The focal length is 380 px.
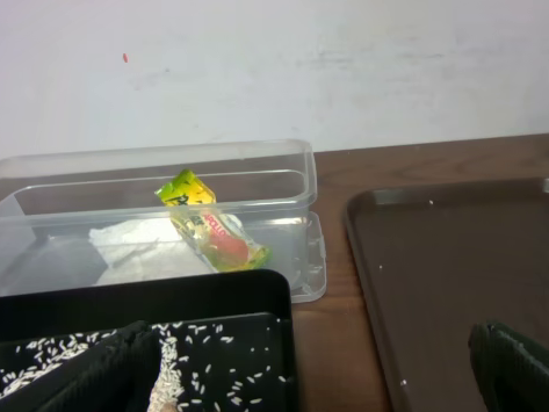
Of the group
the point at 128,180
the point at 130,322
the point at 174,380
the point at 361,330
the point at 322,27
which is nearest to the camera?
the point at 174,380

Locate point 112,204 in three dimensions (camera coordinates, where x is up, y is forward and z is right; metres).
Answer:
(0.001, 0.439, -0.179)

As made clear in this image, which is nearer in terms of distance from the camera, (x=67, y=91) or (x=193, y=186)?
(x=193, y=186)

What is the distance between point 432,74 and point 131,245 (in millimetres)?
488

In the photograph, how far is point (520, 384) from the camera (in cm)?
7.1

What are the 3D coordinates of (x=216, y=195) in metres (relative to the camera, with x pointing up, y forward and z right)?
(0.012, 0.424, -0.062)

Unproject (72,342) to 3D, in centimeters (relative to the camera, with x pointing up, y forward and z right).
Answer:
(-11.1, 32.2, -16.3)

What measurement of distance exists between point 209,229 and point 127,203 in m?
0.182

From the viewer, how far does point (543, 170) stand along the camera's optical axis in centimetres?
49.3

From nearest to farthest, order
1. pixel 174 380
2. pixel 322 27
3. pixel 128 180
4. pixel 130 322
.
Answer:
pixel 174 380 → pixel 130 322 → pixel 128 180 → pixel 322 27

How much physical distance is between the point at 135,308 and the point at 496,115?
1.948 ft

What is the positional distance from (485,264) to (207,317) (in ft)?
0.860

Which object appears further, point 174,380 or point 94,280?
point 94,280

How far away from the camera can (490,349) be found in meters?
0.083

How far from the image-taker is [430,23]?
0.520 metres

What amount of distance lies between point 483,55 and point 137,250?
0.548 metres

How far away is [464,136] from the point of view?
60.2 centimetres

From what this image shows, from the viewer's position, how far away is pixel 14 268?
338mm

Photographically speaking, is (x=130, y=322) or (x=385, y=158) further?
(x=385, y=158)

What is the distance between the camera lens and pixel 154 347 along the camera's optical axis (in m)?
0.099

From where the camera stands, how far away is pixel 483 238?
0.375m

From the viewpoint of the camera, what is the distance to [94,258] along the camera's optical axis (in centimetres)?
32.5

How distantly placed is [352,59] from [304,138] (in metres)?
0.139
